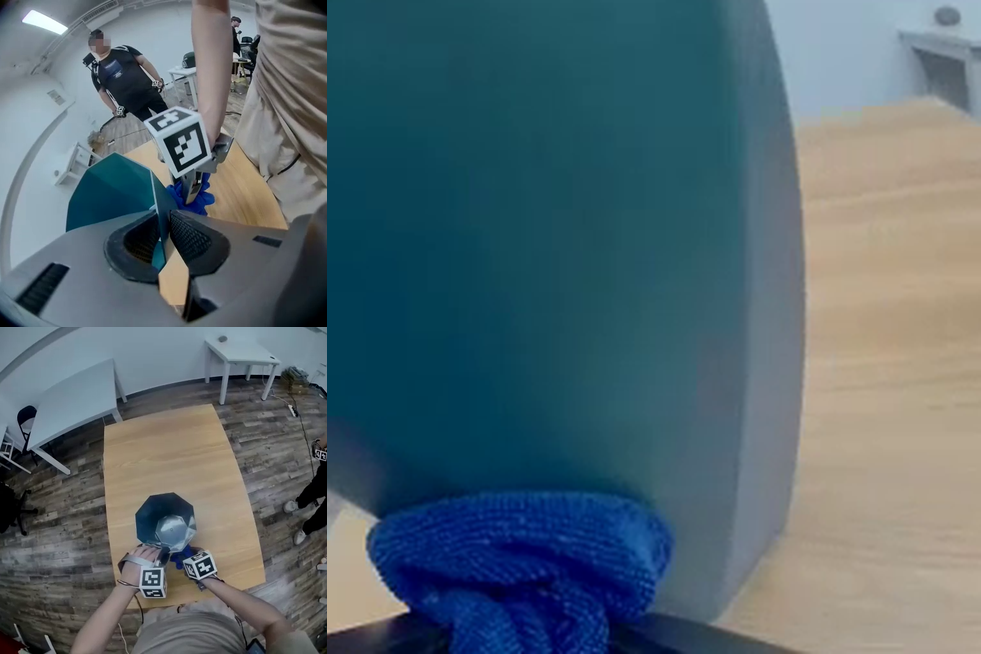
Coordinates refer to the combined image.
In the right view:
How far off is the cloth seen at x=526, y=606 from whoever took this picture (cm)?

6.7 cm.

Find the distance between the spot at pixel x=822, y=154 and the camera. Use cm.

61.1 cm.

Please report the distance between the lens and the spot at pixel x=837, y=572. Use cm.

18.6 cm.

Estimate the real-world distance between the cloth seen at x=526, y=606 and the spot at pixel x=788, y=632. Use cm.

16.8 cm.

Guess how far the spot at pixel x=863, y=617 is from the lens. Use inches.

6.5 in.

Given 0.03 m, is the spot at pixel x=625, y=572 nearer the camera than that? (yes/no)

No.

